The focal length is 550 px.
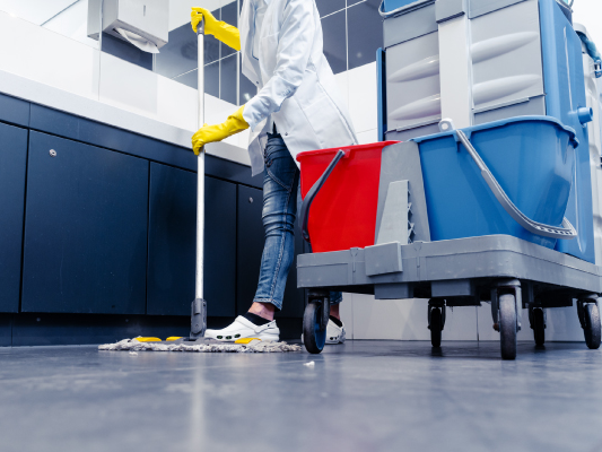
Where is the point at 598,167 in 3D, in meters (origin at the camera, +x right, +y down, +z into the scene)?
(0.89, -0.18, 1.68)

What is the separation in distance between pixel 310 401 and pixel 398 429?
0.12 m

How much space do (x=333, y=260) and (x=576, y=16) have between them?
1.57 metres

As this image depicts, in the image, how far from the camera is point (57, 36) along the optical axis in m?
2.13

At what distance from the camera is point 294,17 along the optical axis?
1.52m

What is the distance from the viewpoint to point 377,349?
136 centimetres

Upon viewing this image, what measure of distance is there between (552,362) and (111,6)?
2176mm

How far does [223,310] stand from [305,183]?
97 cm

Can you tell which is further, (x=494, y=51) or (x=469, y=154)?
(x=494, y=51)

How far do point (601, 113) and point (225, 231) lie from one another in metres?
1.35

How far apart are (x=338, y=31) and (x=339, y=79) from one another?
290 millimetres

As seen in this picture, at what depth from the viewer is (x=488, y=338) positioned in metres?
2.08

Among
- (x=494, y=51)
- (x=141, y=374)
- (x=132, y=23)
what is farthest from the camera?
(x=132, y=23)

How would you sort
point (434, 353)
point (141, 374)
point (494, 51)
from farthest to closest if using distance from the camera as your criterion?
point (494, 51), point (434, 353), point (141, 374)

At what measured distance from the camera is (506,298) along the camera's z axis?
0.98 meters

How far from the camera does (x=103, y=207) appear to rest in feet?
5.56

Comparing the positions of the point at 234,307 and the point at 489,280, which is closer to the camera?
the point at 489,280

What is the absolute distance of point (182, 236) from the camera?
1915 millimetres

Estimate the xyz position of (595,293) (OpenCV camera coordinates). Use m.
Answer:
(0.74, 0.17, 1.41)

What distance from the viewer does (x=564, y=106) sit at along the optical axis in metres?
1.38

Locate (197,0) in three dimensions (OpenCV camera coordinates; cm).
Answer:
(-64, -139, 335)

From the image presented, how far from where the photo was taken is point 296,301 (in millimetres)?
2374

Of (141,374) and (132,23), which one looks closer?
(141,374)
